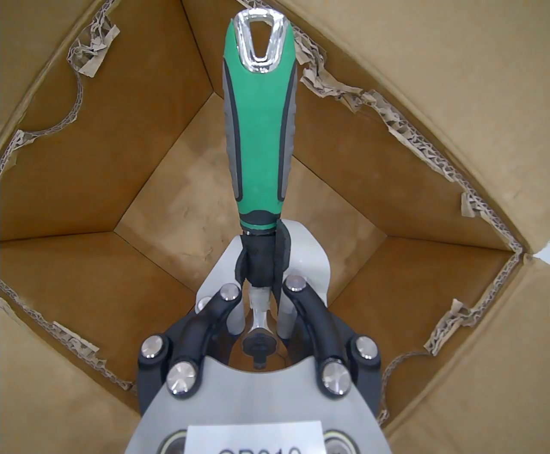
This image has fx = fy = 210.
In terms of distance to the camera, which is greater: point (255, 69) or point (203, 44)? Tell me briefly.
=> Point (203, 44).
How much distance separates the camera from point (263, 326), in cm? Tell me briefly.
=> 11.7 centimetres, roughly.
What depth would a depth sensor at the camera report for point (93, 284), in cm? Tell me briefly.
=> Maybe 17.5 centimetres.
